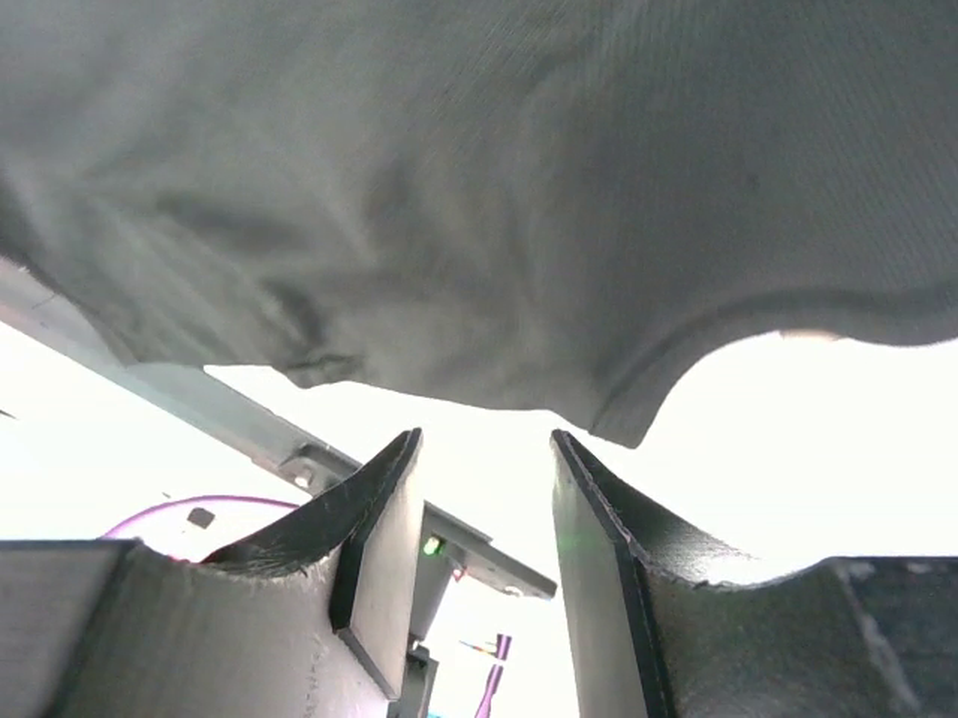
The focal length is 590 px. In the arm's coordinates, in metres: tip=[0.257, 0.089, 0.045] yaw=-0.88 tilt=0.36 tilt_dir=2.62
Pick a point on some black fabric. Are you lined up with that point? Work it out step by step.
Black fabric: pixel (487, 202)
Going straight down, the gripper lands at: (533, 318)
Error right in the image ≈ -0.014 m
Error up in the image ≈ 0.040 m
Image right, in the arm's axes = (cos(yaw), sin(yaw)) = (cos(-0.88), sin(-0.88)) = (0.637, -0.771)
Image up, in the arm's axes = (-sin(yaw), cos(yaw)) = (0.771, 0.637)
Move = error right × image right + error up × image up = -0.014 × (0.637, -0.771) + 0.040 × (0.771, 0.637) = (0.022, 0.036) m
New position = tip + move = (0.257, 0.089) + (0.022, 0.036) = (0.279, 0.125) m
Distance to move = √(0.022² + 0.036²) = 0.042 m
Lined up (within 0.02 m)? 0.042 ≥ 0.02, so no
